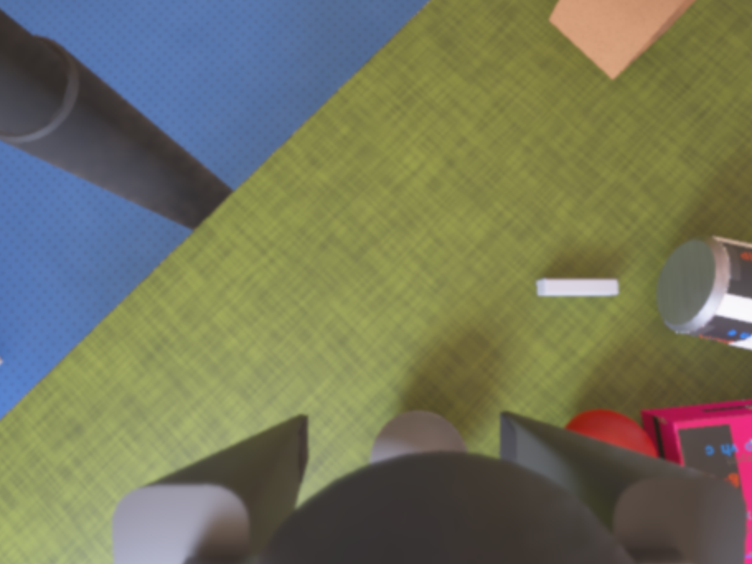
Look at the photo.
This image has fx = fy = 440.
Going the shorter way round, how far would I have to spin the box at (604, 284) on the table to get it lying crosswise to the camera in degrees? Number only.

0

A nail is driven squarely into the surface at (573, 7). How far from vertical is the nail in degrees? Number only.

90

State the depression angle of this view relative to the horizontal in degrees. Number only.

84

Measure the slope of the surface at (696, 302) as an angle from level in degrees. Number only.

89

